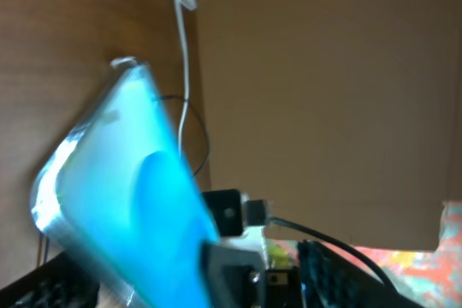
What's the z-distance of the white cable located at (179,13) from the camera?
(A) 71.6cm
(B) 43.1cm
A

